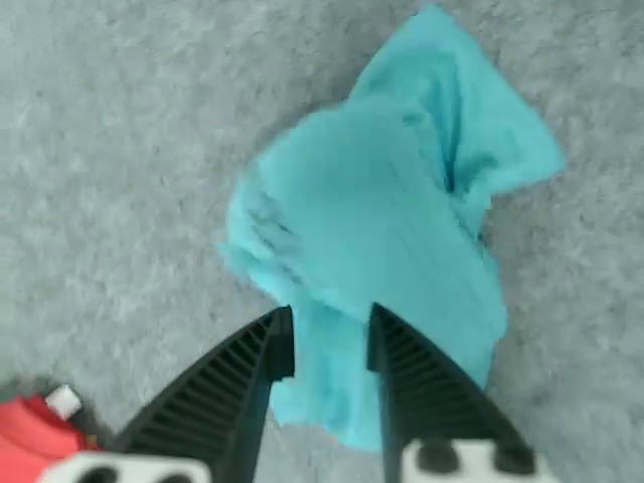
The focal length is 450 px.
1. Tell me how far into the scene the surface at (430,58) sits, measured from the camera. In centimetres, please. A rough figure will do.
approx. 24 centimetres
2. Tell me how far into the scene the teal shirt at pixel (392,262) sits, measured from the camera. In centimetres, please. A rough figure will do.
approx. 22 centimetres
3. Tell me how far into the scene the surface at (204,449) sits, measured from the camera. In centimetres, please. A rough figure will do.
approx. 8 centimetres
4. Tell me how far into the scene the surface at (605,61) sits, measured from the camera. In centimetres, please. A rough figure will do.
approx. 24 centimetres
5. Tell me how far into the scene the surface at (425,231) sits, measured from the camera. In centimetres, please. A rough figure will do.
approx. 22 centimetres
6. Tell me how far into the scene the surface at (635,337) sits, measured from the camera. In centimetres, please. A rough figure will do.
approx. 24 centimetres
